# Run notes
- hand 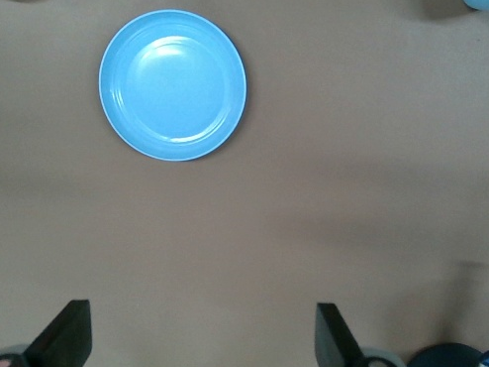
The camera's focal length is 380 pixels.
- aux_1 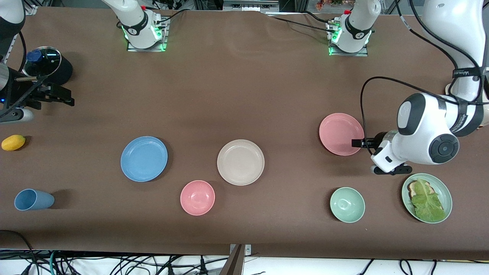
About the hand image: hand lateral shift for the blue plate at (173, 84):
6.8 centimeters left
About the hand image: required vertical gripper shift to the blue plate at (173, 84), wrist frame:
13.8 centimeters up
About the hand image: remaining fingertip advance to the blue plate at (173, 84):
38.3 centimeters
